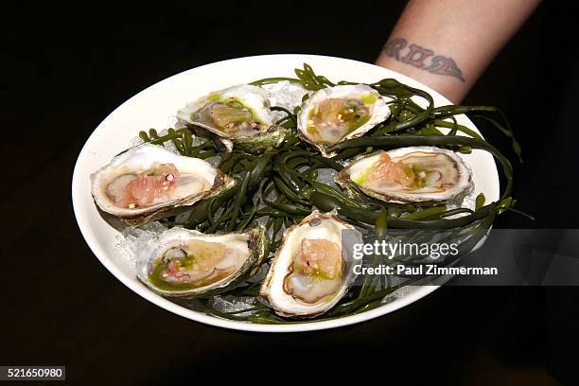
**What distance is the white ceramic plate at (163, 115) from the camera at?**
Its depth is about 26.9 inches.

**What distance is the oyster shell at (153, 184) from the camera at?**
Its depth is about 24.8 inches.

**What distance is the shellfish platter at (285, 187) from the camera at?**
Its depth is about 24.7 inches.

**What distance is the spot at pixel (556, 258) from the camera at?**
Its depth is about 30.4 inches.

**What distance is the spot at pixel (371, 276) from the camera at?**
Its depth is about 22.8 inches.

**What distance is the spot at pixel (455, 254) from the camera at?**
Its depth is about 23.1 inches.

